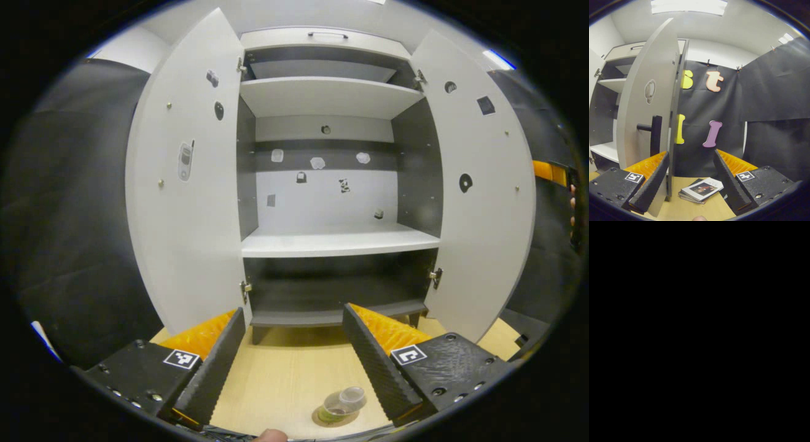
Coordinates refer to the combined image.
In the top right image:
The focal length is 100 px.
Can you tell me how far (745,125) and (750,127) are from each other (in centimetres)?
18.0

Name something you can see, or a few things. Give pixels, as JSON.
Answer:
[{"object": "dark handle", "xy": [654, 132]}, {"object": "books", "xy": [702, 190]}]

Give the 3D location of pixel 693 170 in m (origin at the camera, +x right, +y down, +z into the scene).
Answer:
(-0.055, 0.764, 0.922)

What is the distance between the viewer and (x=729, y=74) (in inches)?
44.15

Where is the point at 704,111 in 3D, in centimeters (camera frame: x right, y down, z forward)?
(4.9, 1.2, 99.1)

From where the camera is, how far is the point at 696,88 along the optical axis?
0.993m

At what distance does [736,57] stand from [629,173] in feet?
6.033

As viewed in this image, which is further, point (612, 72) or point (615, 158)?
point (612, 72)

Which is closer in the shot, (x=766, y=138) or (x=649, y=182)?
(x=649, y=182)

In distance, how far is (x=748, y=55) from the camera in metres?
1.501

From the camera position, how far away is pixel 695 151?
3.076ft

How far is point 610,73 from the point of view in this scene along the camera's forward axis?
396 millimetres

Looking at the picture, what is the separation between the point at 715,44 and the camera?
135.1 cm

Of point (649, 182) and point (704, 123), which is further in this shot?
point (704, 123)

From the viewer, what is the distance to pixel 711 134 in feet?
3.206

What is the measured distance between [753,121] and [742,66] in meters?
0.839

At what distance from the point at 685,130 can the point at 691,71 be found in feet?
2.361

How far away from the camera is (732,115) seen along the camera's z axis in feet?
3.424
